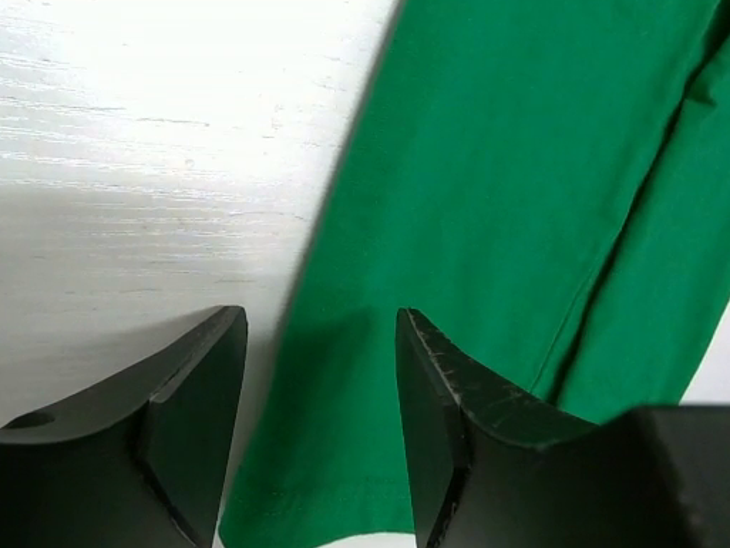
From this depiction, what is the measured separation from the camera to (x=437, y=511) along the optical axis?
0.285 ft

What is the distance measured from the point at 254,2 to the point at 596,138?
5.09 inches

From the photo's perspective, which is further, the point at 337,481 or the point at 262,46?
the point at 337,481

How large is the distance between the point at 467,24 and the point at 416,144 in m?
0.036

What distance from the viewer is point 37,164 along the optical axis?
0.112 m

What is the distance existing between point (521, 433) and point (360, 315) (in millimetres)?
99

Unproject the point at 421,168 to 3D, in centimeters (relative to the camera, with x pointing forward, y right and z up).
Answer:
(15.9, 1.6, 3.0)

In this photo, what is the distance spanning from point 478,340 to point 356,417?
2.00 inches

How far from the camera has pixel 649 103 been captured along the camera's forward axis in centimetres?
20.4

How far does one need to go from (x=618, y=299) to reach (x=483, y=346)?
0.232 ft

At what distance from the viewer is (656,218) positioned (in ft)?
0.742

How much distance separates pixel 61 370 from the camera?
12.8 cm

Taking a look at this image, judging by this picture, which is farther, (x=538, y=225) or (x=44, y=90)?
(x=538, y=225)

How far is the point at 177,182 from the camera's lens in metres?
0.129

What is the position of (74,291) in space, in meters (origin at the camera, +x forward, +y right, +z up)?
(0.124, -0.066, -0.004)

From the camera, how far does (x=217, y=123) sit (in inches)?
5.09

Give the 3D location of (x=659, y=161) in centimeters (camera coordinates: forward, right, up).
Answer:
(21.9, 11.4, 4.4)

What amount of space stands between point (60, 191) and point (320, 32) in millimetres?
72

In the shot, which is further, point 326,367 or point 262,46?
point 326,367

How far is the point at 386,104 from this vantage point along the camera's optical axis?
0.148m

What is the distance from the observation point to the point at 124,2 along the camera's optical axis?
112 mm

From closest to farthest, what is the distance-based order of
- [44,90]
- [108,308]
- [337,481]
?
[44,90]
[108,308]
[337,481]

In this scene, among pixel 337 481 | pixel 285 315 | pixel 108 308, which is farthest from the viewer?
pixel 337 481
